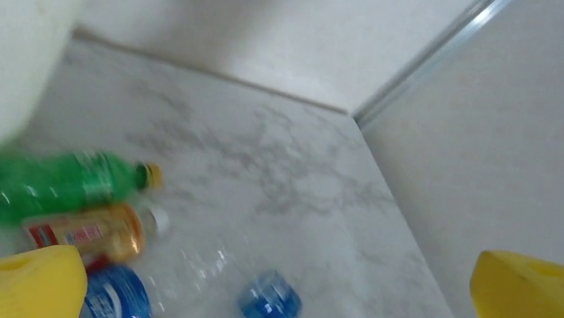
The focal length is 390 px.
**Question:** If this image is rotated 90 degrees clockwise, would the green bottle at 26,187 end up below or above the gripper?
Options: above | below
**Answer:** above

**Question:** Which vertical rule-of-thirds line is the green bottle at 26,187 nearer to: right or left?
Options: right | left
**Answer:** left

